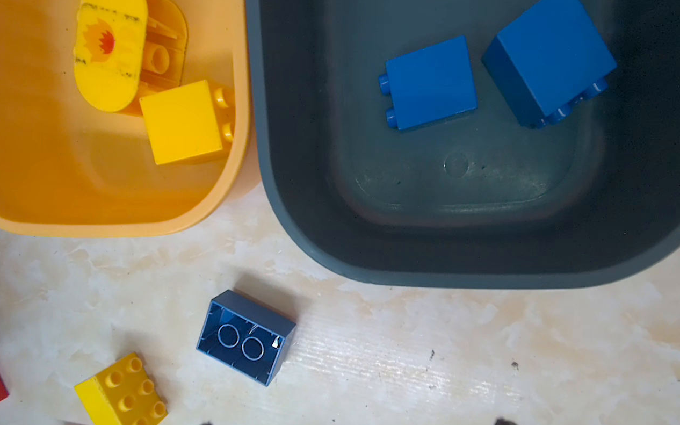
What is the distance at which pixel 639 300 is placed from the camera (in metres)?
0.178

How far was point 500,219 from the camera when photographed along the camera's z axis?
18.5 cm

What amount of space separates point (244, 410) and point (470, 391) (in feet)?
0.479

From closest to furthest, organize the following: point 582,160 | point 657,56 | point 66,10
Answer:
point 657,56
point 582,160
point 66,10

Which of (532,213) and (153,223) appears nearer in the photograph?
(153,223)

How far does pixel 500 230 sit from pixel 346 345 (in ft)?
0.355

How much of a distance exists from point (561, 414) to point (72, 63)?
34.9 cm

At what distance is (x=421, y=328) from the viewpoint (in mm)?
204

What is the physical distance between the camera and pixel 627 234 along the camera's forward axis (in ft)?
0.436

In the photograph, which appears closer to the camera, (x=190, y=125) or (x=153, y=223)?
(x=153, y=223)

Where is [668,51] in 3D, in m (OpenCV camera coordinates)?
(0.126, -0.057, 0.138)

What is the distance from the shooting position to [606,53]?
0.475ft

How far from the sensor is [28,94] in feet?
0.718

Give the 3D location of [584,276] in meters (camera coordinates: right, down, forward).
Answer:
(0.086, 0.021, 0.122)

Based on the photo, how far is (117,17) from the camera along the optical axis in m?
0.189

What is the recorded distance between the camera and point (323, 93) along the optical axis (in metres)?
0.197

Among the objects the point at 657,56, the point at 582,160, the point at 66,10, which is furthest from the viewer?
the point at 66,10

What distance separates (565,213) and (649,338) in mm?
79

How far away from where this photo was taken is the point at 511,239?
6.75 inches

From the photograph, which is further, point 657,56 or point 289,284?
point 289,284

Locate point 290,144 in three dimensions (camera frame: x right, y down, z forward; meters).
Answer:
(-0.021, -0.027, 0.161)

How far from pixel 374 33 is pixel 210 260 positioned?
156mm

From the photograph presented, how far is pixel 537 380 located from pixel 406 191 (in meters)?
0.124
